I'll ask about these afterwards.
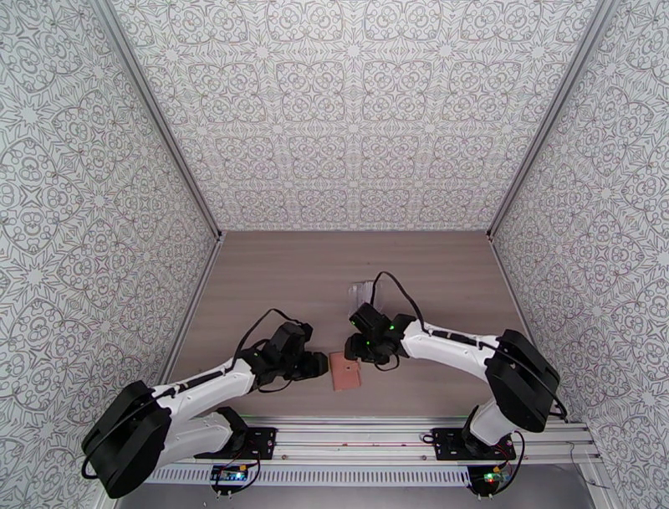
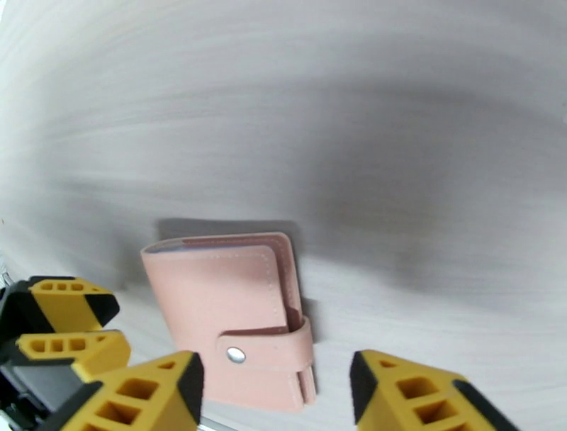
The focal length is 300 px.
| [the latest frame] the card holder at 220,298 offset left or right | 0.030 meters left. |
